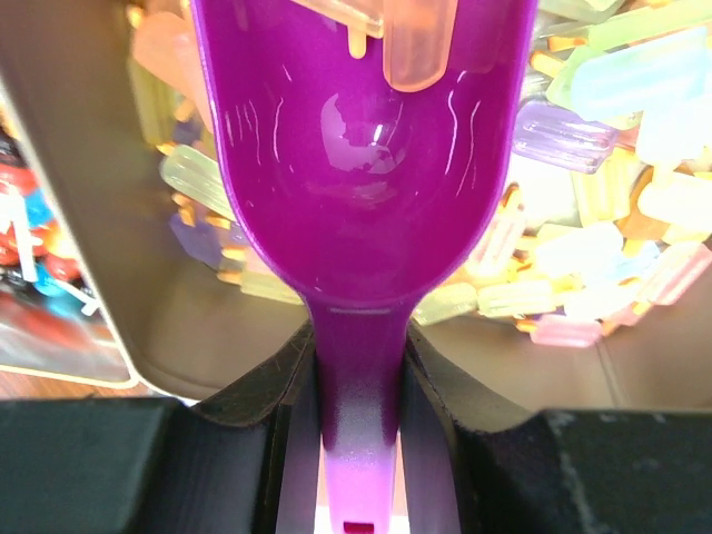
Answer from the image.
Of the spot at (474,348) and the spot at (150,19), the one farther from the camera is the spot at (474,348).
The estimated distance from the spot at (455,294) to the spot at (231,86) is 12 cm.
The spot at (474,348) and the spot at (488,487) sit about 15 cm from each other.
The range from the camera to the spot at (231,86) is 8 cm.
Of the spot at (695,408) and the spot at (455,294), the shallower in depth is the spot at (695,408).
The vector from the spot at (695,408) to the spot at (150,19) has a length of 12 cm.
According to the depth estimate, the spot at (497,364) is 19 cm from the camera.
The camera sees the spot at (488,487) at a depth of 5 cm.
